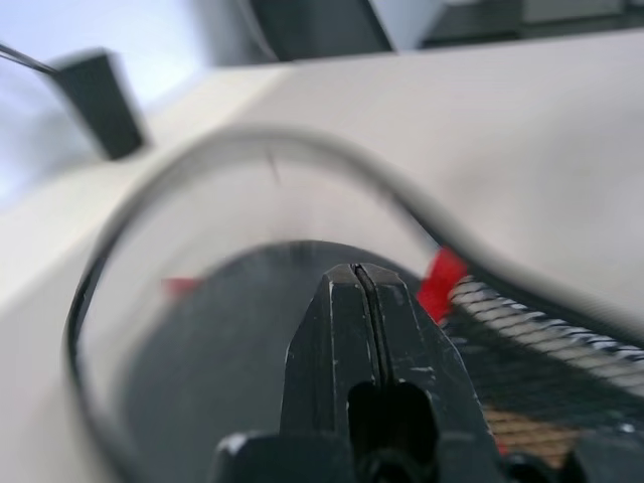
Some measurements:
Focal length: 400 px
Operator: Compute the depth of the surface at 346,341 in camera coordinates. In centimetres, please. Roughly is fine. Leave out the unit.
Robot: 6
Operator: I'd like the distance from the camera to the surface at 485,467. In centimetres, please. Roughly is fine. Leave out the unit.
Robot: 5
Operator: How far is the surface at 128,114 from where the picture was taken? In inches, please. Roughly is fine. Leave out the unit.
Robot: 19
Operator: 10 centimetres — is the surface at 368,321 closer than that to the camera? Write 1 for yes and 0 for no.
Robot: 1
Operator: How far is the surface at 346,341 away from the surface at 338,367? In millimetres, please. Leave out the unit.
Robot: 5
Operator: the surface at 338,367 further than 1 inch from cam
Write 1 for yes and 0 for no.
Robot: 1
